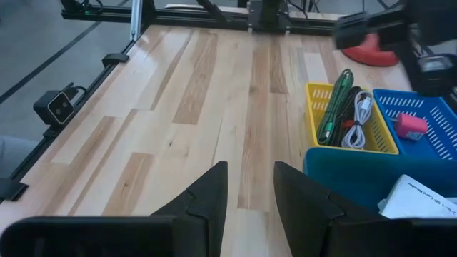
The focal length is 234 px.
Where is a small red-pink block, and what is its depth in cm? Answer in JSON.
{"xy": [410, 126], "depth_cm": 38.4}
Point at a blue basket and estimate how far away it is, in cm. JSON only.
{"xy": [428, 107], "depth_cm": 40.4}
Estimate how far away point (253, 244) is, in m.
0.282
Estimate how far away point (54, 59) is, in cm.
210.5
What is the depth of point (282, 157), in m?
0.373
